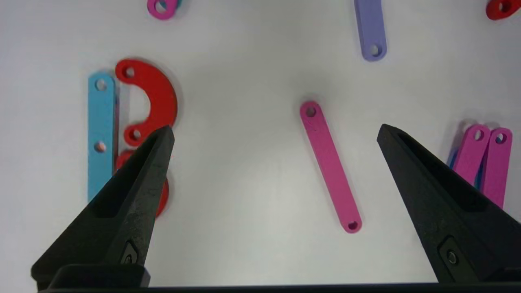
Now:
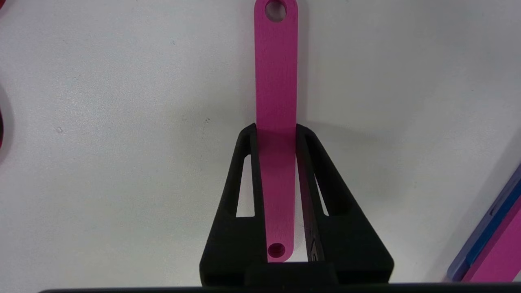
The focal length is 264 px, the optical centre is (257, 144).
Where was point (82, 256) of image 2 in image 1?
[211, 259]
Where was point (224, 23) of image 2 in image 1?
[285, 120]
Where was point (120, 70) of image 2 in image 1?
[232, 150]
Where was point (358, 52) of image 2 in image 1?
[354, 124]
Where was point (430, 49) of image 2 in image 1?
[389, 117]
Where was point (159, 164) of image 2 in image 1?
[256, 197]
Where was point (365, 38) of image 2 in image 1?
[356, 116]
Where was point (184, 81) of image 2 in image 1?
[267, 151]
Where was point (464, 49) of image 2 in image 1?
[405, 114]
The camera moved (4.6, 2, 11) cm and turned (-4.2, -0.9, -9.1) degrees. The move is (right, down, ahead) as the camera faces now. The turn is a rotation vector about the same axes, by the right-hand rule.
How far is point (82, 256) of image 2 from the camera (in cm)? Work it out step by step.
Same point in image 1: (211, 259)
Lens distortion: small
Without the rotation = (211, 259) rotated by (4.2, 0.9, 9.1) degrees = (201, 228)
Parallax in x = 201 - 82 = 119 px
Pixels from centre = 201 - 257 = -56 px
Depth = (focal length * move right - pixels from centre * move ahead) / parallax = (264 * 4.6 - (-56) * 11) / 119 = (1214.4 - (-616)) / 119 = 1830.4 / 119 = 15.4 cm
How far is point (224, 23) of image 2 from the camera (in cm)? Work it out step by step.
Same point in image 1: (285, 120)
Lens distortion: small
Without the rotation = (285, 120) rotated by (4.2, 0.9, 9.1) degrees = (294, 105)
Parallax in y = 105 - 23 = 82 px
Pixels from centre = 105 - 144 = -39 px
Depth = (focal length * move down - pixels from centre * move ahead) / parallax = (264 * 2 - (-39) * 11) / 82 = (528 - (-429)) / 82 = 957 / 82 = 11.7 cm
